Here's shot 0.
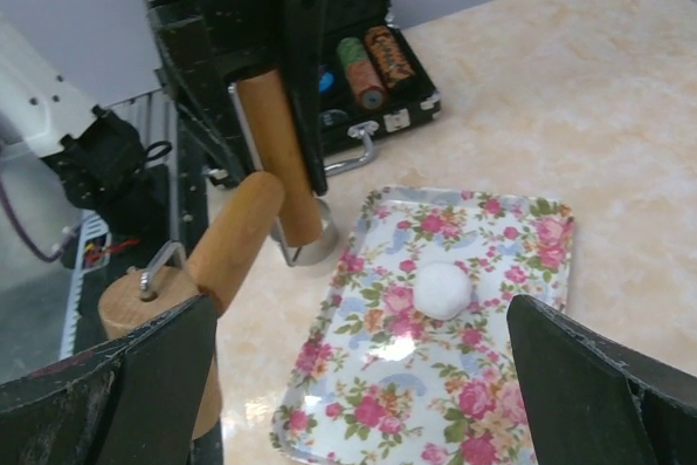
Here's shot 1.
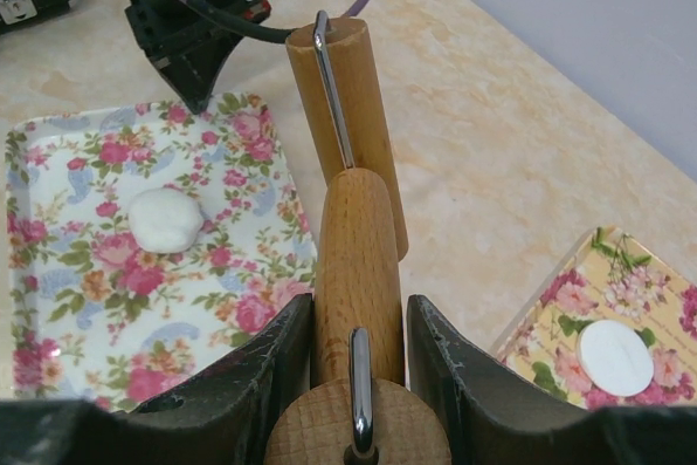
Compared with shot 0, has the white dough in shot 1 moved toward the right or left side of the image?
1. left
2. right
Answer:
1
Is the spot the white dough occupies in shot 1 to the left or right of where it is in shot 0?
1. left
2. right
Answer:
1
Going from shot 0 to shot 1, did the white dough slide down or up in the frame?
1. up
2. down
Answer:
1
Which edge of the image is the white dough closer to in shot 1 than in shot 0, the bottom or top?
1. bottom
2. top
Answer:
2
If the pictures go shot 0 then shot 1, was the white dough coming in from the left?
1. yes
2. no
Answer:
2
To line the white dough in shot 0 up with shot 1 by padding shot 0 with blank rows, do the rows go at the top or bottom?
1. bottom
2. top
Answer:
1
